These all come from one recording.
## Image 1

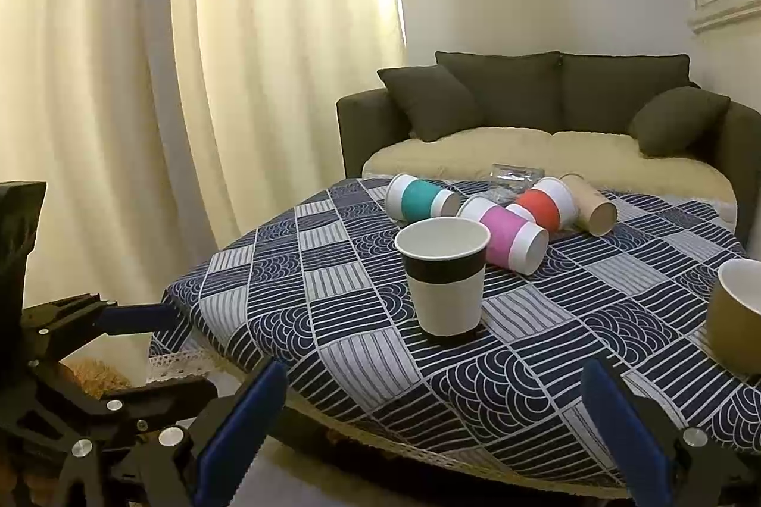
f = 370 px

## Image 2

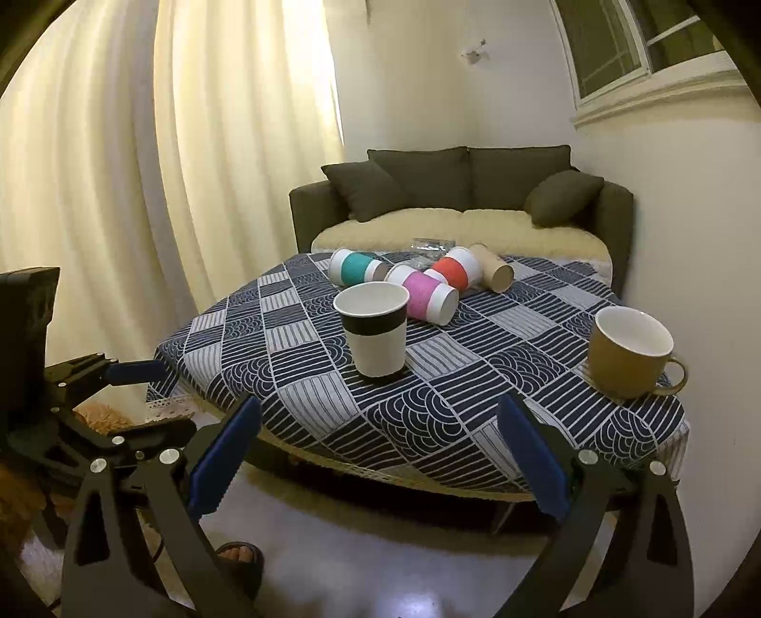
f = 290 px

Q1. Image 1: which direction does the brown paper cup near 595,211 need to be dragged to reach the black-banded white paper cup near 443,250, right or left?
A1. left

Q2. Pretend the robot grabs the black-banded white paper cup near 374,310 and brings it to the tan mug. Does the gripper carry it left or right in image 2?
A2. right

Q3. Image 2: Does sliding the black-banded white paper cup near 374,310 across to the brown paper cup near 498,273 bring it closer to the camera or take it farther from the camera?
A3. farther

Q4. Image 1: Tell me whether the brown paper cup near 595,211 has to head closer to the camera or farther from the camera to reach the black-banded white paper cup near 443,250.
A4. closer

